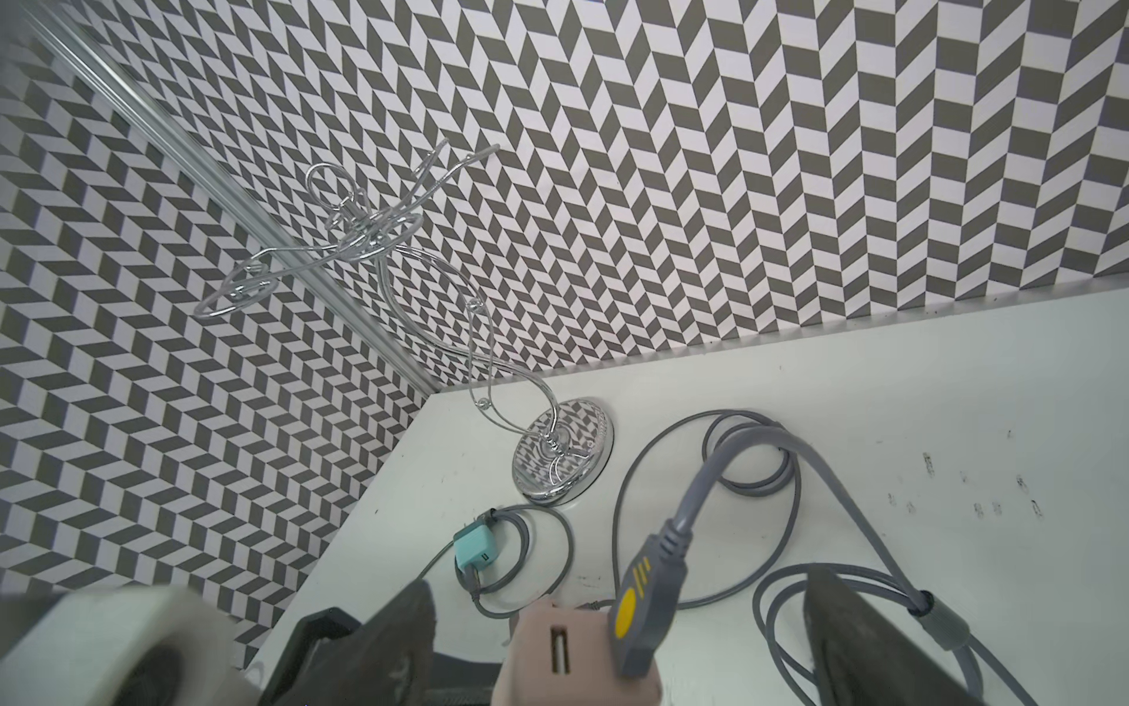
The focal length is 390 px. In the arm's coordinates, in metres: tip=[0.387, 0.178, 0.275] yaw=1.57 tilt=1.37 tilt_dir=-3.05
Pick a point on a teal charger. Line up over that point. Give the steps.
Teal charger: at (479, 547)
Going straight down, the gripper lands: below the picture
Gap right in the picture ~ -0.247 m
Gap up in the picture ~ 0.180 m
Picture right, in the arm's axes = (cos(yaw), sin(yaw)) = (cos(1.57), sin(1.57)) = (0.001, 1.000)
Picture up, in the arm's axes = (-sin(yaw), cos(yaw)) = (-1.000, 0.001)
Move = gap right * picture right + gap up * picture up = -0.247 * (0.001, 1.000) + 0.180 * (-1.000, 0.001) = (-0.180, -0.247) m
Goal = tip + move = (0.387, 0.178) + (-0.180, -0.247) = (0.207, -0.069) m
Distance to move = sqrt((-0.180)**2 + (-0.247)**2) = 0.306 m
Lined up already (within 0.02 m)? 0.306 >= 0.02, so no
